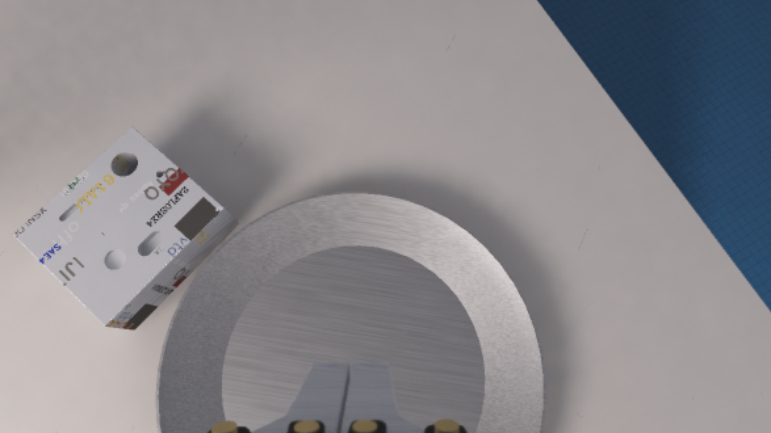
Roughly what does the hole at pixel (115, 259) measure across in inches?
0.6
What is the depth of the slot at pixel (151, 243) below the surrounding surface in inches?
0.2
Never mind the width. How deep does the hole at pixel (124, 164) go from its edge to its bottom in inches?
1.0
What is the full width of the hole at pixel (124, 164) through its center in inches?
0.7
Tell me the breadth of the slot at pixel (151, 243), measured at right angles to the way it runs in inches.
0.4
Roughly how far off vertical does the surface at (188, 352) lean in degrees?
62
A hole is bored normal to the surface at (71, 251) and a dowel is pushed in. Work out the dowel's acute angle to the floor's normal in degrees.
0
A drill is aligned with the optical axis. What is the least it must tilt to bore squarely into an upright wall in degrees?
74
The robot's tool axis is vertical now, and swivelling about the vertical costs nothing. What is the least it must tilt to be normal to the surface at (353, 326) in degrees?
0
